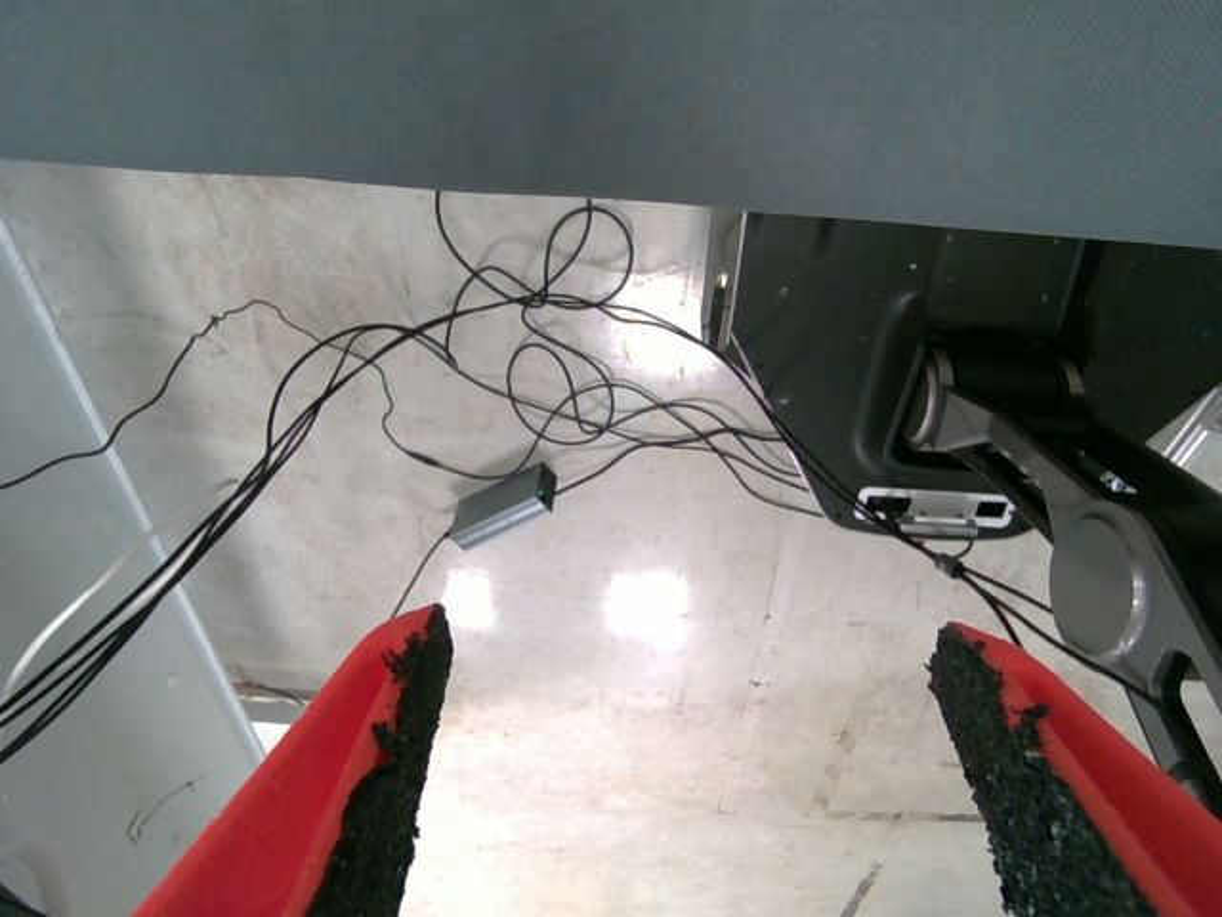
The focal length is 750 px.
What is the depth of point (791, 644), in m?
1.727
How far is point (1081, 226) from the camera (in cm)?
19.4
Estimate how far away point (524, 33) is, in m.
0.170
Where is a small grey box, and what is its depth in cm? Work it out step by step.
Location: (520, 497)
Edge pixels: (451, 529), (557, 481)
Span in the image = sqrt((557 - 451)^2 + (529 - 481)^2) = 116 px
Real span ≈ 21.8 cm
Distance = focal length * real span / span in the image = 750 * 21.8 / 116 = 140.9 cm
